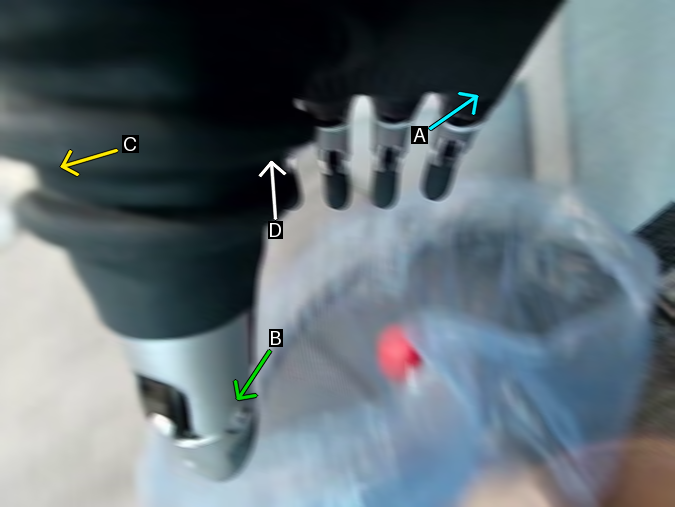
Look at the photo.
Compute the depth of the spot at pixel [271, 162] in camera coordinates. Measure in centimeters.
approx. 6.0 cm

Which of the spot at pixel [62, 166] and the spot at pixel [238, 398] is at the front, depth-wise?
the spot at pixel [62, 166]

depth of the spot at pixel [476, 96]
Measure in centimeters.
approx. 7.8 cm

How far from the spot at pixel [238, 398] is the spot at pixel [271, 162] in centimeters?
approx. 6.5 cm

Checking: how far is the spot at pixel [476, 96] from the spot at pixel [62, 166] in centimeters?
approx. 8.6 cm

